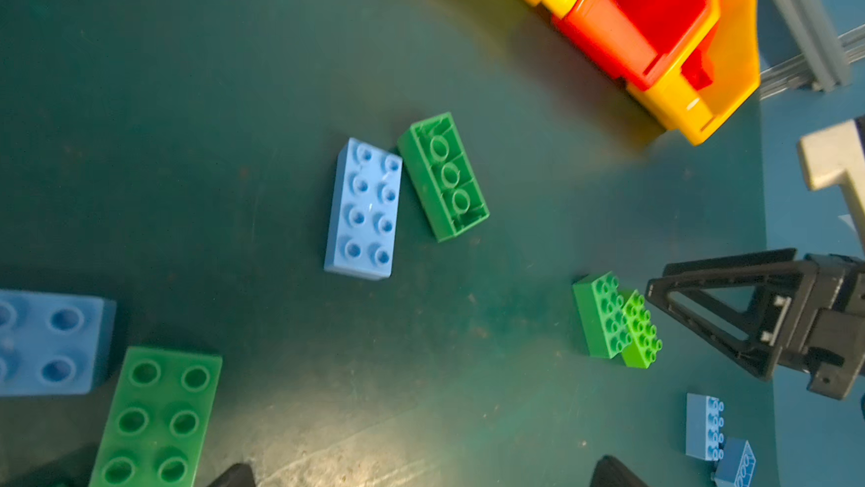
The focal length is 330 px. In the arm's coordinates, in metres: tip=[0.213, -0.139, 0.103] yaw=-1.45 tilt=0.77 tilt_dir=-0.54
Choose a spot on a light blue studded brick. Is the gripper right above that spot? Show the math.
Light blue studded brick: pixel (362, 209)
Where the gripper would land: (320, 404)
Offset right in the image ≈ 0.010 m
Offset up in the image ≈ 0.092 m
Image right, in the arm's axes = (cos(yaw), sin(yaw)) = (cos(-1.45), sin(-1.45)) = (0.121, -0.993)
Image up, in the arm's axes = (-sin(yaw), cos(yaw)) = (0.993, 0.121)
Move = offset right × image right + offset up × image up = 0.010 × (0.121, -0.993) + 0.092 × (0.993, 0.121) = (0.093, 0.001) m
New position = tip + move = (0.213, -0.139) + (0.093, 0.001) = (0.306, -0.138) m
Length of the move = √(0.093² + 0.001²) = 0.093 m
Lined up (within 0.02 m)? 0.093 ≥ 0.02, so no
